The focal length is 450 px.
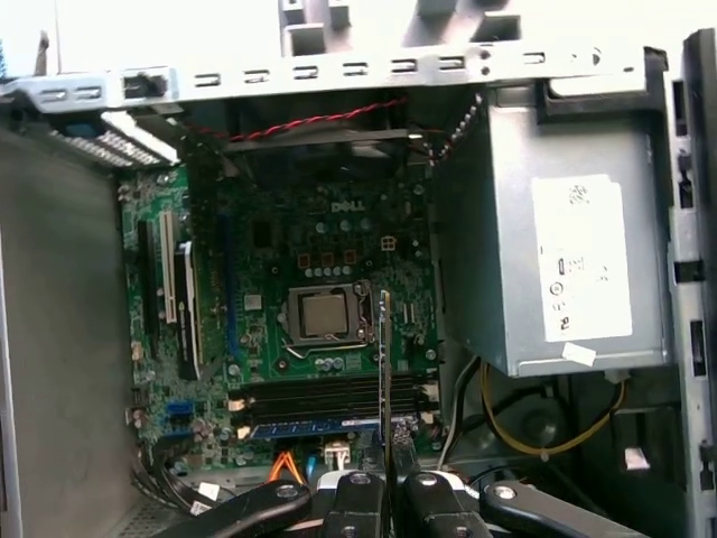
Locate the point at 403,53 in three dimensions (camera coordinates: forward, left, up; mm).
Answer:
(197, -21, 99)

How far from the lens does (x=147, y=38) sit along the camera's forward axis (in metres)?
0.365

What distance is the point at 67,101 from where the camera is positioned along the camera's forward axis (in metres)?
0.196

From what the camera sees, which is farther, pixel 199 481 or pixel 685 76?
pixel 199 481

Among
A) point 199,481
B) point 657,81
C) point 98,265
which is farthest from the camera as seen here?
point 199,481

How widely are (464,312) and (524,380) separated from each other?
0.375 ft

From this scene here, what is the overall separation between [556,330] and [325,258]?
0.184 metres

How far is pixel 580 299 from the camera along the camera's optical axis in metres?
0.213

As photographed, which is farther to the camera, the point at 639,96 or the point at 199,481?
the point at 199,481

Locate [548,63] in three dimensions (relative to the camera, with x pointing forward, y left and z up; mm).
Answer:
(200, -87, 96)

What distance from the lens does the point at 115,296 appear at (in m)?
0.341

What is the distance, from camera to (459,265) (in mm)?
298

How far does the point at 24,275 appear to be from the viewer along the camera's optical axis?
251mm

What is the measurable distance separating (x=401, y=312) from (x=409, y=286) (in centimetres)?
2.1

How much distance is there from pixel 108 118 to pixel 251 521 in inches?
9.28

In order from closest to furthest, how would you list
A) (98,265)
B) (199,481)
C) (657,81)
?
1. (657,81)
2. (98,265)
3. (199,481)

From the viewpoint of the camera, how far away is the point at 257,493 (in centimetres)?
10.6

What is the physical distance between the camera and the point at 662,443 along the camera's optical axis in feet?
0.700

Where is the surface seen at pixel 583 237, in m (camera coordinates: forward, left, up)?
(0.213, -0.109, 0.018)

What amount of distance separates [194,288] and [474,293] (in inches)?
6.87

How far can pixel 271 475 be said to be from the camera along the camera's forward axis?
1.031 feet

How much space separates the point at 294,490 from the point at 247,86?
0.166m

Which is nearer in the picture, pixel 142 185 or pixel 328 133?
pixel 328 133
